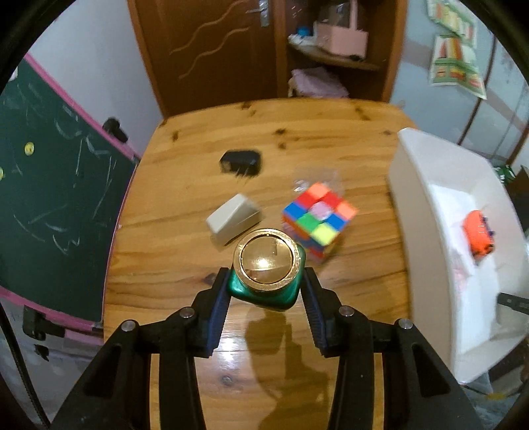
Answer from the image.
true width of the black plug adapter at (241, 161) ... 42 millimeters.
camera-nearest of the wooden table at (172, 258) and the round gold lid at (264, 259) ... The round gold lid.
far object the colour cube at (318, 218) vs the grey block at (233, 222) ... The grey block.
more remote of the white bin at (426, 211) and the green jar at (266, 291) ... The white bin.
